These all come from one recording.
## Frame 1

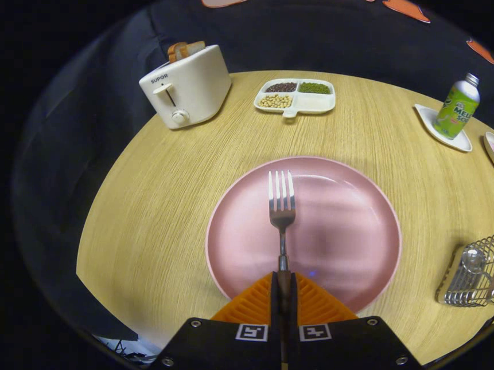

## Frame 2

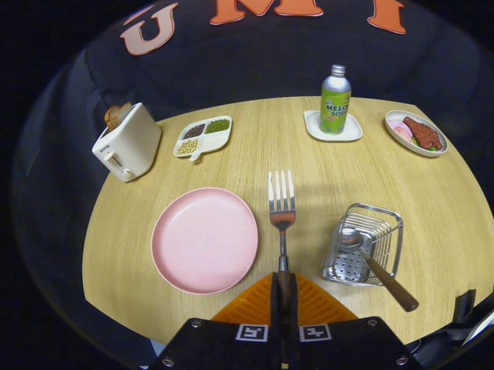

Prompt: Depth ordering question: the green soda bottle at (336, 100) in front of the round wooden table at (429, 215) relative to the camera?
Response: no

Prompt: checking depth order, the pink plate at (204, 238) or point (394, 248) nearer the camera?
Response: point (394, 248)

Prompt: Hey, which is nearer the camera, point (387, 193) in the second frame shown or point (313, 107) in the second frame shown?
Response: point (387, 193) in the second frame shown

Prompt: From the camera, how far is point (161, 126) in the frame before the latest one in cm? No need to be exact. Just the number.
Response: 43

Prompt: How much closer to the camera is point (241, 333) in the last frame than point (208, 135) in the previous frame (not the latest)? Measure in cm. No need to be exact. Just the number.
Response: 29

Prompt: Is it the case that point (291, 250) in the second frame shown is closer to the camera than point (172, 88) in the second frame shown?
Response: yes

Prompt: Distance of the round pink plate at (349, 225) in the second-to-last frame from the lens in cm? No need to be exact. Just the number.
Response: 18

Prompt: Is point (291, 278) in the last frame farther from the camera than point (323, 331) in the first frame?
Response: yes

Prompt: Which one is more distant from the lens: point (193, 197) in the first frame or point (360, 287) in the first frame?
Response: point (193, 197) in the first frame

